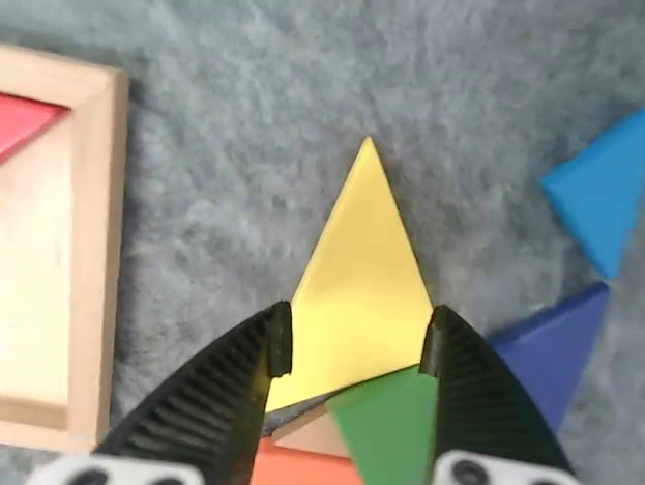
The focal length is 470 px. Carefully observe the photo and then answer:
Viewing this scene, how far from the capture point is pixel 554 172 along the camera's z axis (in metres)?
0.125

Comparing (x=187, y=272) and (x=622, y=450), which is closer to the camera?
(x=187, y=272)

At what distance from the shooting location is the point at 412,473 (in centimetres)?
15.6

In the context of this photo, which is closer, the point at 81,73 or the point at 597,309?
the point at 81,73

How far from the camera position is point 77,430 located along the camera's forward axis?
5.90 inches

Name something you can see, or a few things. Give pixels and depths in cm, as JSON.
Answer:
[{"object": "yellow triangle", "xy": [361, 259], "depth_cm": 13.3}, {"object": "tray", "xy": [98, 255], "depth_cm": 12.7}]

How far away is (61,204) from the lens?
13.0 centimetres

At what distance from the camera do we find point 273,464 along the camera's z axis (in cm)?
15.7

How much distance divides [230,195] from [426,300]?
64mm

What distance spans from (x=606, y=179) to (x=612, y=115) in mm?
17

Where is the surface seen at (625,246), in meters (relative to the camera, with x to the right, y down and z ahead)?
(0.081, 0.001, 0.127)

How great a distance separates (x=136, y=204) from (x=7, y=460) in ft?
0.377

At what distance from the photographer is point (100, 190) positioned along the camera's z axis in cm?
12.0

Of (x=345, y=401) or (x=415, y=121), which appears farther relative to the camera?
(x=345, y=401)

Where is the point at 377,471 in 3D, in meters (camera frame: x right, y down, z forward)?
(0.018, 0.074, 0.155)

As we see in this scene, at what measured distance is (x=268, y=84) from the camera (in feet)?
0.391

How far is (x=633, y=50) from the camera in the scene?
0.116 m

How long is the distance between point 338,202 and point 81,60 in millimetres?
74
